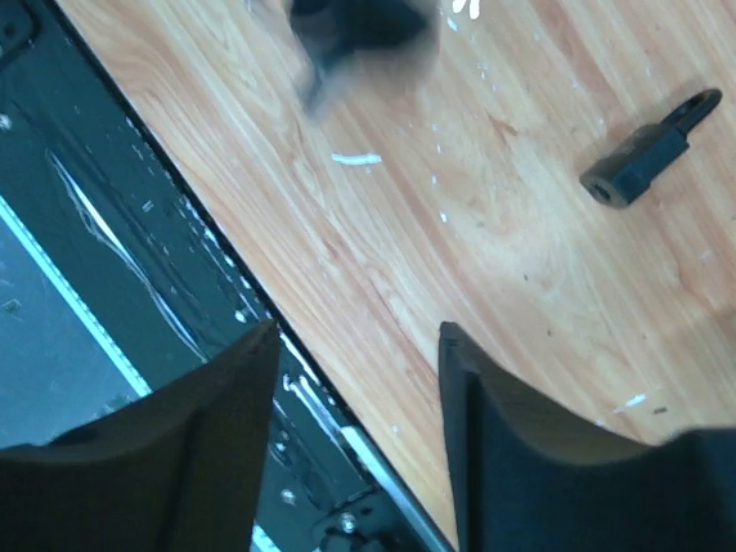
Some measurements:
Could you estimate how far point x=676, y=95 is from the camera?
343 millimetres
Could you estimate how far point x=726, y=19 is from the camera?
329 millimetres
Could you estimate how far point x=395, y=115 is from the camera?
369 millimetres
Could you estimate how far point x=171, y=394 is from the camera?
95 millimetres
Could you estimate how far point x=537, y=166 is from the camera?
364 millimetres
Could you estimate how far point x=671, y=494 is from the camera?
36 millimetres
